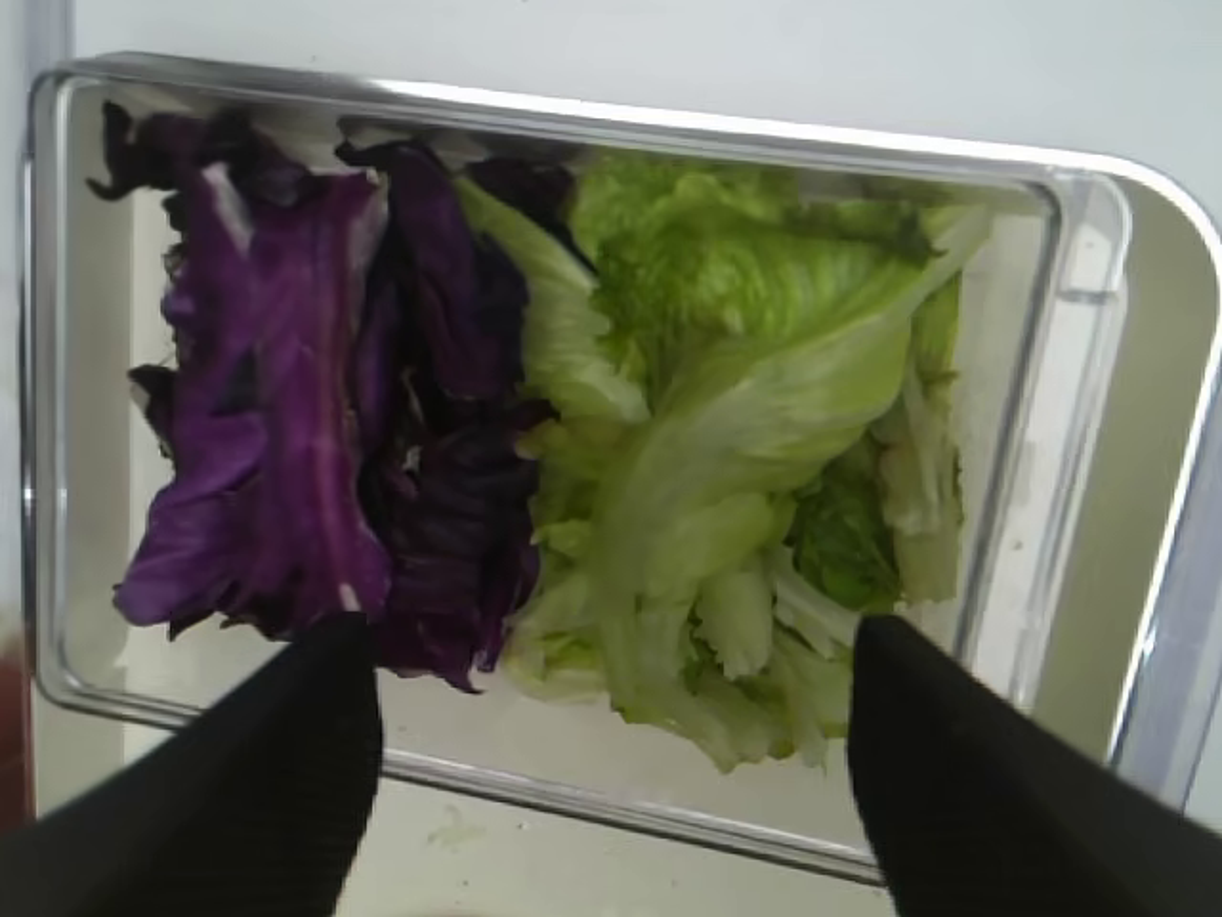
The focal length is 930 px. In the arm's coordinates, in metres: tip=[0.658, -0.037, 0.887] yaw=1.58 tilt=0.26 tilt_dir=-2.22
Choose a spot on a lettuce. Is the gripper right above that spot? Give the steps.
Lettuce: pixel (736, 449)
Spot straight below the gripper: (680, 533)
Gap right in the image ≈ 0.010 m
Gap up in the image ≈ 0.017 m
Image right, in the arm's axes = (cos(yaw), sin(yaw)) = (cos(1.58), sin(1.58)) = (-0.009, 1.000)
Image up, in the arm's axes = (-sin(yaw), cos(yaw)) = (-1.000, -0.009)
Move = gap right × image right + gap up × image up = 0.010 × (-0.009, 1.000) + 0.017 × (-1.000, -0.009) = (-0.017, 0.010) m
Goal = tip + move = (0.658, -0.037) + (-0.017, 0.010) = (0.641, -0.027) m
Length of the move = √((-0.017)² + 0.010²) = 0.01972 m
Lined up (within 0.02 m)? 0.01972 < 0.02, so yes
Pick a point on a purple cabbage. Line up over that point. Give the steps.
Purple cabbage: pixel (308, 409)
Spot straight below the gripper: (680, 533)
Gap right in the image ≈ -0.079 m
Gap up in the image ≈ 0.019 m
Image right, in the arm's axes = (cos(yaw), sin(yaw)) = (cos(1.58), sin(1.58)) = (-0.009, 1.000)
Image up, in the arm's axes = (-sin(yaw), cos(yaw)) = (-1.000, -0.009)
Move = gap right × image right + gap up × image up = -0.079 × (-0.009, 1.000) + 0.019 × (-1.000, -0.009) = (-0.018, -0.079) m
Goal = tip + move = (0.658, -0.037) + (-0.018, -0.079) = (0.640, -0.116) m
Length of the move = √((-0.018)² + (-0.079)²) = 0.081 m
Already lined up (within 0.02 m)? 0.081 ≥ 0.02, so no
